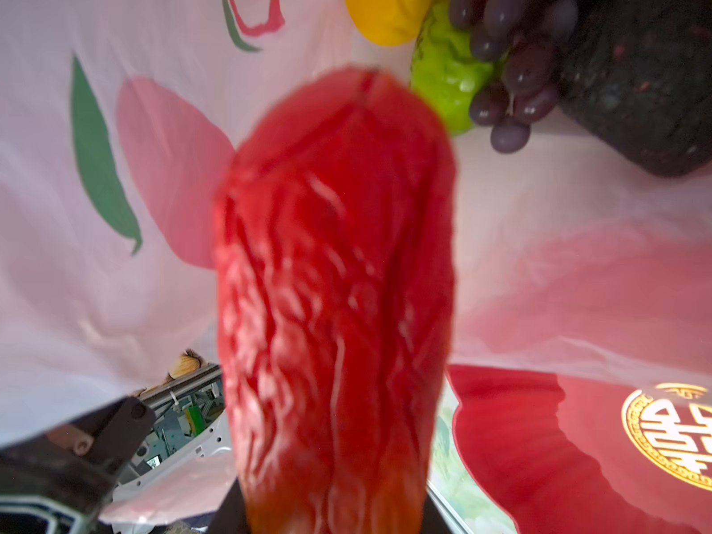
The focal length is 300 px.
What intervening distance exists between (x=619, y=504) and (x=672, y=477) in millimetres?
41

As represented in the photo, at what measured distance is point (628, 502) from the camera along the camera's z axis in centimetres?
21.5

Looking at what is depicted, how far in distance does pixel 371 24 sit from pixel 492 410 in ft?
0.89

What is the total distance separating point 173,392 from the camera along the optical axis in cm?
66.5

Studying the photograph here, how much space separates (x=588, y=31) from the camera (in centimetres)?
13.8

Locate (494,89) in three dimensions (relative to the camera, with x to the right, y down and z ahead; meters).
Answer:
(0.068, -0.082, 0.161)

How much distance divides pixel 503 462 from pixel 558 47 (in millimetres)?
256

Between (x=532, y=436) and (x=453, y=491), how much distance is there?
158mm

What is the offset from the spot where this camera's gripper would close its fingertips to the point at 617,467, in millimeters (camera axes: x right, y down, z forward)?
(186, 73, 124)

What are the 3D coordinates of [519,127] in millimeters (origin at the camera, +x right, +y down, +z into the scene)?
(79, -63, 159)

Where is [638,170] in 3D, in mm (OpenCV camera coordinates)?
(136, -43, 162)

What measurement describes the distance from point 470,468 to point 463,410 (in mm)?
48

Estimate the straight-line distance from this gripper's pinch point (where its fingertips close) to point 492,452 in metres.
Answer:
0.21

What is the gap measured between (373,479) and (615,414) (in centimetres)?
22.6

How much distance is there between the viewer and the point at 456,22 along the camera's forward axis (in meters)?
0.16

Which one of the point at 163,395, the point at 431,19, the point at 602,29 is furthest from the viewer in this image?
the point at 163,395

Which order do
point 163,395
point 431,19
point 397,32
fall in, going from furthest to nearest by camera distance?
point 163,395
point 397,32
point 431,19

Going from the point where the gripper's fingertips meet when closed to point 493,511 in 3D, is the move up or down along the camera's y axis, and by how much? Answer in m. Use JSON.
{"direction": "down", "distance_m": 0.179}

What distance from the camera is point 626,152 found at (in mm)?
148

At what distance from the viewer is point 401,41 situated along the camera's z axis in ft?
0.68

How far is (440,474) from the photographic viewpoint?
13.98 inches

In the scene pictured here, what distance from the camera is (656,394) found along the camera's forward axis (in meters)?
0.19

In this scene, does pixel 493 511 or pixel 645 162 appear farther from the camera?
pixel 493 511

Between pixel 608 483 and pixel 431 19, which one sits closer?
pixel 431 19

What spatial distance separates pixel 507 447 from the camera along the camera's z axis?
9.65 inches

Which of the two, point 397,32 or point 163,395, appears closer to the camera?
point 397,32

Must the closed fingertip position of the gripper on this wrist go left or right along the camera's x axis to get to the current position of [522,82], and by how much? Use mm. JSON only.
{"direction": "right", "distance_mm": 80}
